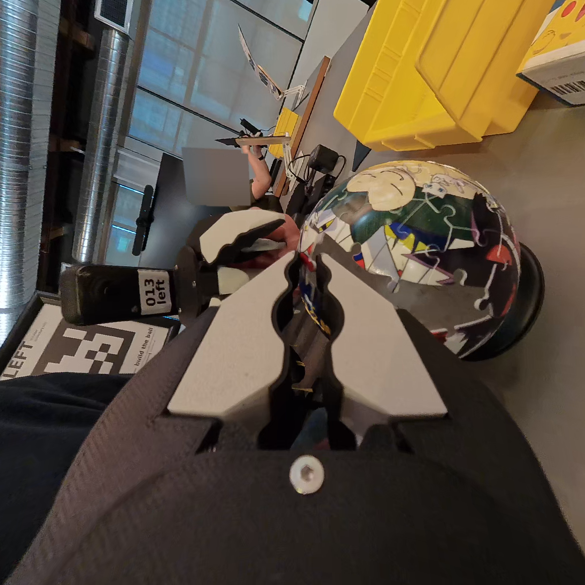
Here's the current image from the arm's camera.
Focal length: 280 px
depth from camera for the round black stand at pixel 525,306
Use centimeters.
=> 15.7
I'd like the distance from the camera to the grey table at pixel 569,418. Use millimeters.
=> 130
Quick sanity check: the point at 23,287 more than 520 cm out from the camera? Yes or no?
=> no
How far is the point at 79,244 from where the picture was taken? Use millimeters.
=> 4234
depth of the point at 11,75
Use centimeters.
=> 226.2
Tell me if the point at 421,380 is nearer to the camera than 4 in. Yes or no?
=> yes
